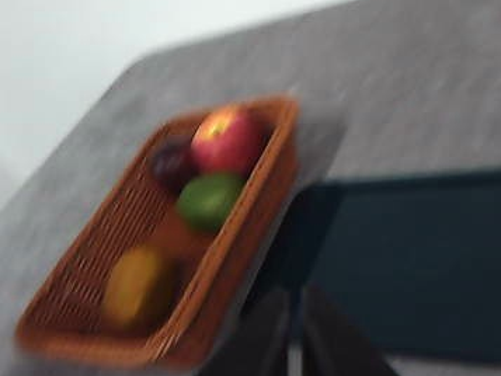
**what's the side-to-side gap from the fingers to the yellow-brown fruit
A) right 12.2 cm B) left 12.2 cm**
B

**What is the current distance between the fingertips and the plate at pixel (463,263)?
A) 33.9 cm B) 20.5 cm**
A

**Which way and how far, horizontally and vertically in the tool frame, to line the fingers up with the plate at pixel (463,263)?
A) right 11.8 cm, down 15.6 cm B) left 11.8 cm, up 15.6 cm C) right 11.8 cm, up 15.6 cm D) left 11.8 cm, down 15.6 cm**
A

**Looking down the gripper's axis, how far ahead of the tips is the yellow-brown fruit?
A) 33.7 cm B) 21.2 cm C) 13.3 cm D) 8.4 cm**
A

